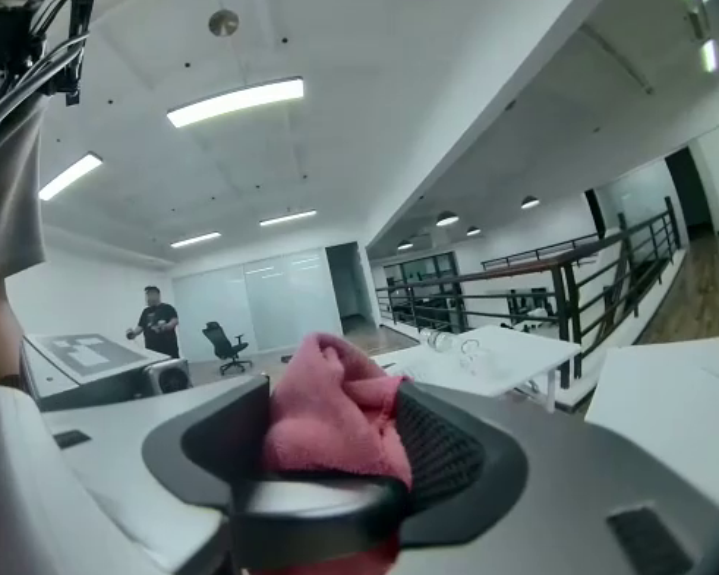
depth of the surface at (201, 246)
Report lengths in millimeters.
4819 mm
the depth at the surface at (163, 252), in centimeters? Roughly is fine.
444 cm
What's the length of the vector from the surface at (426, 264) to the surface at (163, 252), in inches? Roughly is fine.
284 in
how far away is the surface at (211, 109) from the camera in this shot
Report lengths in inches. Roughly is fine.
48 in
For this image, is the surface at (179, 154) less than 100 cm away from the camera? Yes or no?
no
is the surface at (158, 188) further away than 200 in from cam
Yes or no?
no
